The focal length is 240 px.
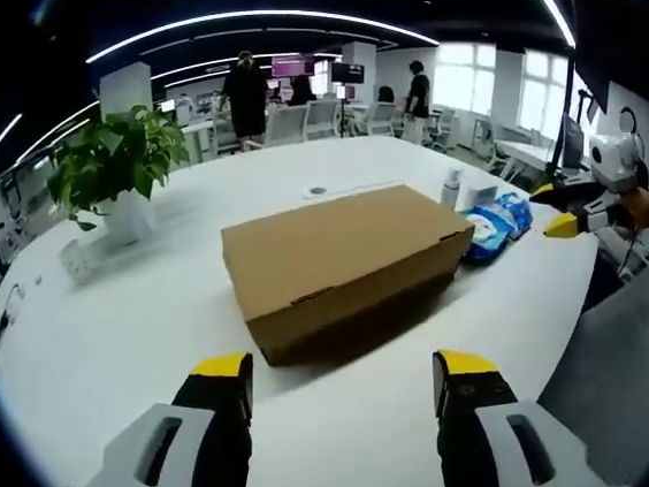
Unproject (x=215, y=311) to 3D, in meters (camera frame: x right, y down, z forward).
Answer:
(-0.148, 0.090, 0.296)

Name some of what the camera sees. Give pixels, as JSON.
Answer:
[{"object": "white counter", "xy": [117, 330]}]

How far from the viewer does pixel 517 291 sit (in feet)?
0.949

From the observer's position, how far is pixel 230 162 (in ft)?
2.886

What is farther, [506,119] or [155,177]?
[506,119]

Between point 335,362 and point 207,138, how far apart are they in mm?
3493

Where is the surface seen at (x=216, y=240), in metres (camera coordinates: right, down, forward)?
(-0.206, -0.007, 0.434)

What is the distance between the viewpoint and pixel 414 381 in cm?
20.9

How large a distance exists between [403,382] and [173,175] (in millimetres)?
1036

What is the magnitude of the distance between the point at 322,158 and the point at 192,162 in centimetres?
255.3

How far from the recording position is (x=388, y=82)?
549.7 centimetres

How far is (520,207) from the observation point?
40.4 cm

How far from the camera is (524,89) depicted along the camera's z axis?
2.759 m

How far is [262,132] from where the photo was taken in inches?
99.45

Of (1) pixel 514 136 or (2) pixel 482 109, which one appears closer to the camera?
(1) pixel 514 136

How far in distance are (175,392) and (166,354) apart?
0.057m

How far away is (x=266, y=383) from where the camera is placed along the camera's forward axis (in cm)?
21.6

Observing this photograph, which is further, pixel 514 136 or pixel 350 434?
pixel 514 136
